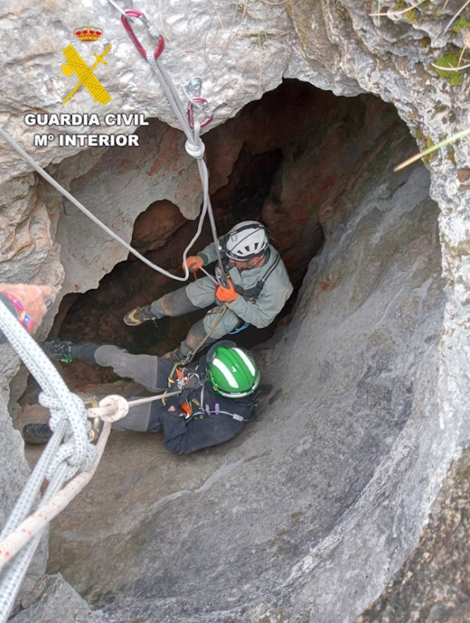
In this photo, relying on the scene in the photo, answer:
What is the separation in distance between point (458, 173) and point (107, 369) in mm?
4737

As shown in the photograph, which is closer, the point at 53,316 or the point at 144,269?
the point at 53,316

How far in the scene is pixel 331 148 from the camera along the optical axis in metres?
5.98

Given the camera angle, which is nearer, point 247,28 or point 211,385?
point 247,28

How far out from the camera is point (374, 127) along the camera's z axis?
212 inches

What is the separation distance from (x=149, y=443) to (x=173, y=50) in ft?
11.5

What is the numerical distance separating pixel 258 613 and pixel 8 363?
2.70 m

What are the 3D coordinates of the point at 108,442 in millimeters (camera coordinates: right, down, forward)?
(-1270, 1320, 4727)

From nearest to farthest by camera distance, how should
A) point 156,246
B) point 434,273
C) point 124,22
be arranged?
point 124,22 → point 434,273 → point 156,246

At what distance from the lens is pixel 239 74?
289 cm

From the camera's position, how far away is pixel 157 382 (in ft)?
15.9

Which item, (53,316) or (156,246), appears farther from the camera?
(156,246)

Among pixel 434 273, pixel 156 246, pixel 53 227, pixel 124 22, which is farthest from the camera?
pixel 156 246

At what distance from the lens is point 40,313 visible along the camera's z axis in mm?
2545

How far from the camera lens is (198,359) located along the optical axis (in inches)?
230

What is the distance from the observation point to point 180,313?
5.65 m

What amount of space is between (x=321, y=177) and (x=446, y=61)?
3.88 metres

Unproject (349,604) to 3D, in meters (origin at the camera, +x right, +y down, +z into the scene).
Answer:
(0.52, 1.33, 2.13)

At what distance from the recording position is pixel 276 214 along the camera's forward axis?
21.3ft

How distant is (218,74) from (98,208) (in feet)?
6.96

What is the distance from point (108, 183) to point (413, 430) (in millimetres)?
3434

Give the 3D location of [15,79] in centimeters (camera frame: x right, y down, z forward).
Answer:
(-123, -130, 262)

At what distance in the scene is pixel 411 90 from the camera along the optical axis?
8.29ft
